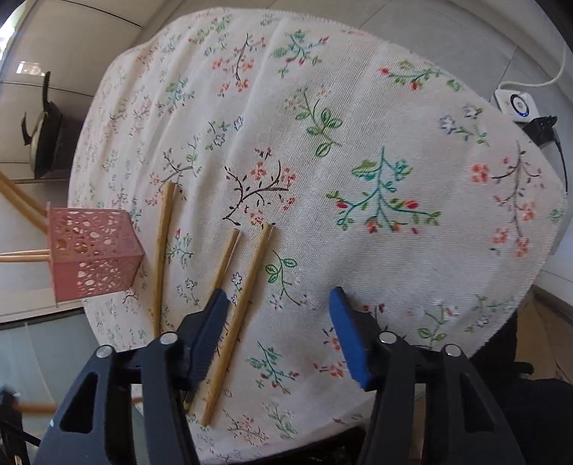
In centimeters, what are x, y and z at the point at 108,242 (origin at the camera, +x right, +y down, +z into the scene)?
(-17.1, 0.9, 17.5)

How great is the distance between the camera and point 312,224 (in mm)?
125

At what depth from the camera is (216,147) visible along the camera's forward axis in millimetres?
152

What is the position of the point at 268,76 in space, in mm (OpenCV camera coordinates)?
(-11, -105, 130)

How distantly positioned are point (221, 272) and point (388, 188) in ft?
0.385

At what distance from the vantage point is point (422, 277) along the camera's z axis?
9.9 centimetres

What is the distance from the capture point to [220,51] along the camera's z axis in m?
0.150

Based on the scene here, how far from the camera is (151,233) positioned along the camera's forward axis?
0.632 feet

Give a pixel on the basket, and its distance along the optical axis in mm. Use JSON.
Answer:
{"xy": [91, 259], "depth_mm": 148}

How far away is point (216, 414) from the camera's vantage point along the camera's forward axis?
17.5 cm

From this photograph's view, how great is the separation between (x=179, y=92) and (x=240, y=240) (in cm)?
15.7

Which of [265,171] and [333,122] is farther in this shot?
[265,171]

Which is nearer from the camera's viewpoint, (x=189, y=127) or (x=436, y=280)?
(x=436, y=280)

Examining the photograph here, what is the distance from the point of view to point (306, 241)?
0.128m

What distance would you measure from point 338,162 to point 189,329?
10.7cm

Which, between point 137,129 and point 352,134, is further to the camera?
point 137,129

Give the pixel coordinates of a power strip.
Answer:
(518, 104)

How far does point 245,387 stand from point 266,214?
137mm

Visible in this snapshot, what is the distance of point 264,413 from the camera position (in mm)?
147
